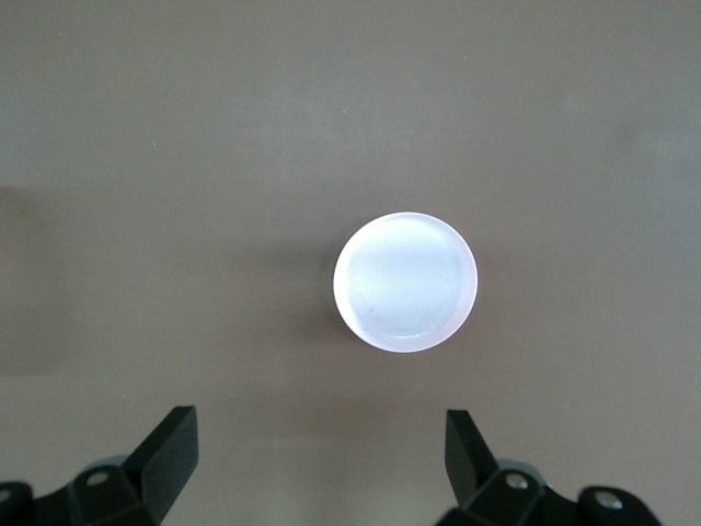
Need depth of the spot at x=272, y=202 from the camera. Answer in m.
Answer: ~0.544 metres
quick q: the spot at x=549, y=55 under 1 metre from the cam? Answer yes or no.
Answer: Yes
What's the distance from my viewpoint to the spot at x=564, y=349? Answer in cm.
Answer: ~58.5 centimetres
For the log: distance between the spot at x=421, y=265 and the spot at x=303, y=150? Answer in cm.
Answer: ~21.0 centimetres
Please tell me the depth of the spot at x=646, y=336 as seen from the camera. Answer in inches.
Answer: ~22.9 inches
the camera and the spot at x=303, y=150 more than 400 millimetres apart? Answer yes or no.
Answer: Yes
